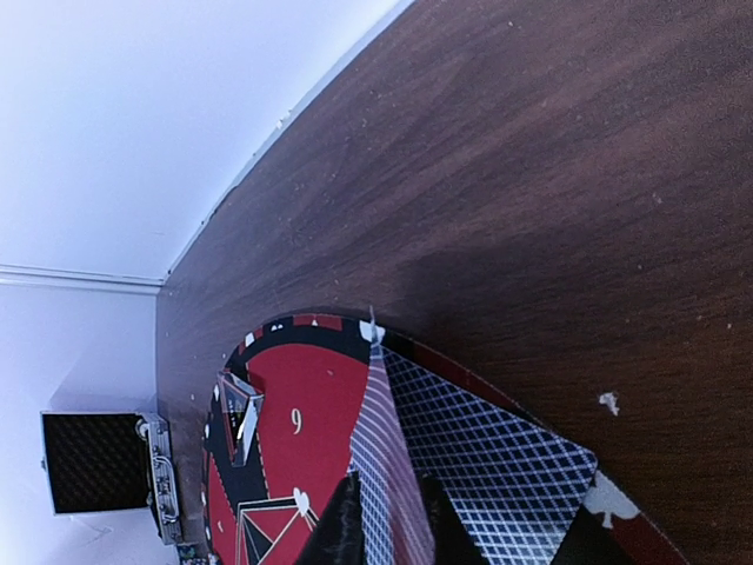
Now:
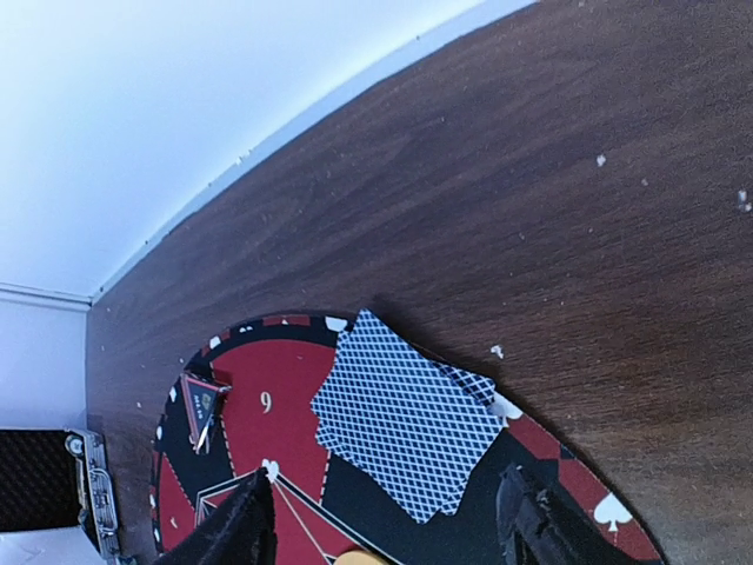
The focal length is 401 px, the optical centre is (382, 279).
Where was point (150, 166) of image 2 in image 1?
[178, 140]
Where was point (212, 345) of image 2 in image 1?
[247, 343]
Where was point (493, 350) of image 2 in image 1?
[603, 399]
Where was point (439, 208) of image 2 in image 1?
[515, 156]
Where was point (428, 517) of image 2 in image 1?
out of view
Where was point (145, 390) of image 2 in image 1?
[197, 382]
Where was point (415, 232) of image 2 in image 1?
[480, 195]
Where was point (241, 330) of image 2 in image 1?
[273, 328]
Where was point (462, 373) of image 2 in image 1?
[546, 436]
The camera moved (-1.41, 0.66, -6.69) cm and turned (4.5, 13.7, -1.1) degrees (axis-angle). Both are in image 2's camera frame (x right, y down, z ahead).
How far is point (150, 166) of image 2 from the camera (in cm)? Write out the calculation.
In image 1: (178, 140)
Lens distortion: too large to triangulate
Depth by eye ≈ 30.4 cm
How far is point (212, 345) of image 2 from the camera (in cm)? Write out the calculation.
In image 1: (247, 343)
Lens distortion: too large to triangulate
Depth by eye ≈ 28.0 cm
